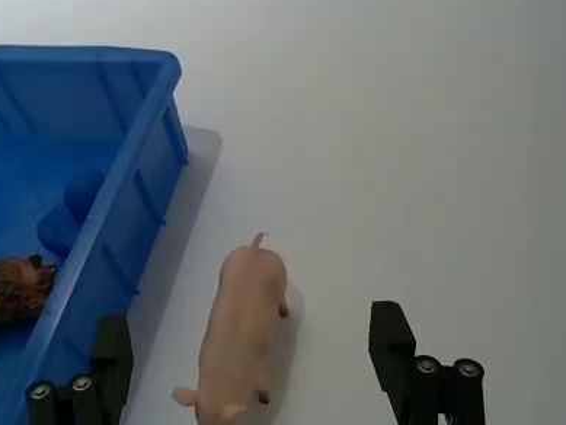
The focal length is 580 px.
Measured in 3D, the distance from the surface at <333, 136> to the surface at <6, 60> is 20.8 cm.
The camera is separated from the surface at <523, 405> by 26.0 cm.
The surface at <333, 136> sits 36.2 cm from the camera.
